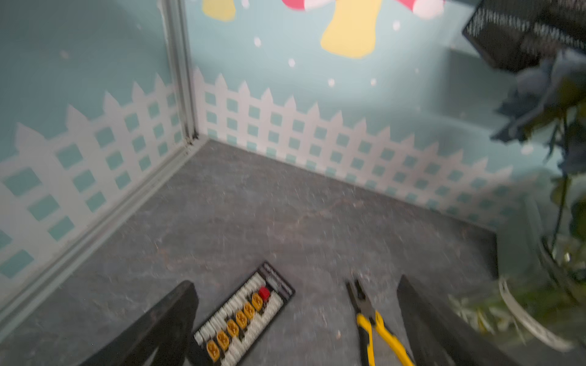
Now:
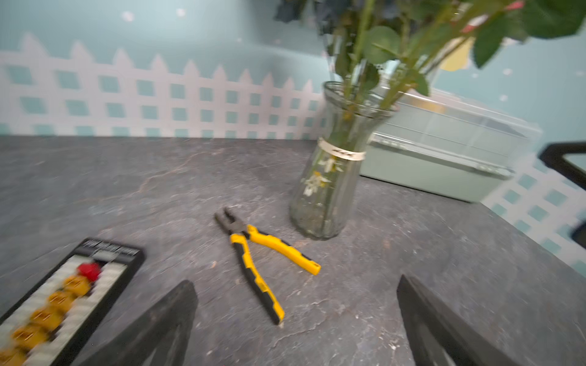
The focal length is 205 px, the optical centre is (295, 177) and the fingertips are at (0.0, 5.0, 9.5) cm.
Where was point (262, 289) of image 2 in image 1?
out of view
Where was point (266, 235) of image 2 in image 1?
[392, 335]
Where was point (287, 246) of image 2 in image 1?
[411, 362]
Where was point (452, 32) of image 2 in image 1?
out of view
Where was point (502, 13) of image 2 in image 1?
out of view
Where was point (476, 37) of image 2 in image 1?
out of view
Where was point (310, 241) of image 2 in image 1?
out of view
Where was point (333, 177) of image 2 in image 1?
[503, 337]
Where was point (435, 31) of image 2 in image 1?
out of view
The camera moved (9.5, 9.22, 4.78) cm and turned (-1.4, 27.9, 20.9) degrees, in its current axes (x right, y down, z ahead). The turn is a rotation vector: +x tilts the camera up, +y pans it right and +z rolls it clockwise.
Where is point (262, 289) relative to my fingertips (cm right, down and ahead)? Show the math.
In image 1: out of view, so can't triangulate
Depth by eye ≈ 24.5 cm
Right of the camera ≈ -3.9 cm
Down from the camera ≈ 12.5 cm
From the fingertips = (right, down, depth) − fingertips = (-3.9, 12.5, 24.5) − (0.0, 5.0, 9.5) = (-3.9, 7.5, 15.0) cm
Between the fingers? no
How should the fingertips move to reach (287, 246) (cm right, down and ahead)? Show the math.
In image 1: (411, 362)
Lens distortion: small
With the camera's turn undone = (411, 362) rotated by (1.4, -27.9, -20.9) degrees = (346, 294)
Shift in x = 346 − 287 = 59 px
Pixels from centre = 346 − 295 = 51 px
Depth = (focal length × move right − pixels from centre × move ahead) / shift = (205 × 9.5 − 51 × 4.78) / 59 = (1947.5 − 243.78) / 59 = 1703.72 / 59 = 28.9 cm
Right of the camera ≈ -1.1 cm
Down from the camera ≈ 9.1 cm
From the fingertips = (right, down, depth) − fingertips = (-1.1, 9.1, 28.9) − (0.0, 5.0, 9.5) = (-1.1, 4.1, 19.4) cm
Between the fingers? no
